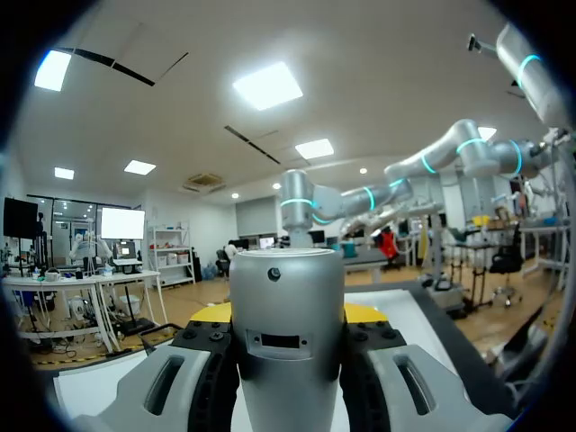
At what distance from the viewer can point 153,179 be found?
11.498ft

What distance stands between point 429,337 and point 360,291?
0.442m

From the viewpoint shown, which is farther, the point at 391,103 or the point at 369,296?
the point at 391,103

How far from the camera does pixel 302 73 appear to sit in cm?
157.4

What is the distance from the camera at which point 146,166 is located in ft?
9.142

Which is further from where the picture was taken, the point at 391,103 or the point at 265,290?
the point at 391,103

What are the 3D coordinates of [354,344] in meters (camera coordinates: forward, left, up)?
(0.062, -0.025, -0.049)

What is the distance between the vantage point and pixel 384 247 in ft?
13.317

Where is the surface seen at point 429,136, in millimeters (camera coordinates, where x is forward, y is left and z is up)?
(2664, -2613, 1639)

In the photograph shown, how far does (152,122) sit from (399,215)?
3.143 m

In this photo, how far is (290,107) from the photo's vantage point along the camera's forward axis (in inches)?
85.16

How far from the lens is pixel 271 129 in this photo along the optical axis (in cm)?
263.7

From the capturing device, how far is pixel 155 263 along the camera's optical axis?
3.650 meters

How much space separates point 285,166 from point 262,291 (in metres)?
4.229

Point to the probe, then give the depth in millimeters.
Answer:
(286, 334), 67 millimeters

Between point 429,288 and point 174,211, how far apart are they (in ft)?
18.596

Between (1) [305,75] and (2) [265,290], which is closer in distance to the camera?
(2) [265,290]

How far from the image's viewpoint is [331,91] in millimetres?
1868
